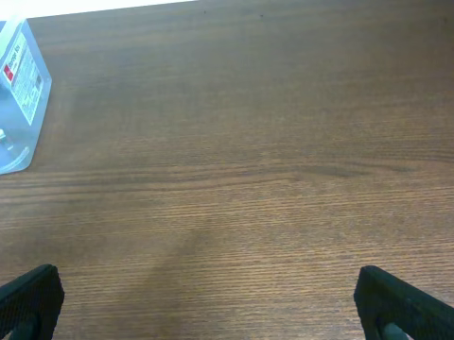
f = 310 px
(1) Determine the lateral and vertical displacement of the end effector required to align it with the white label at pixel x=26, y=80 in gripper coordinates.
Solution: It's 7.2 in to the left and 1.0 in up.
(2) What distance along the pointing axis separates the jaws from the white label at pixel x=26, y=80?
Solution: 9.5 in.
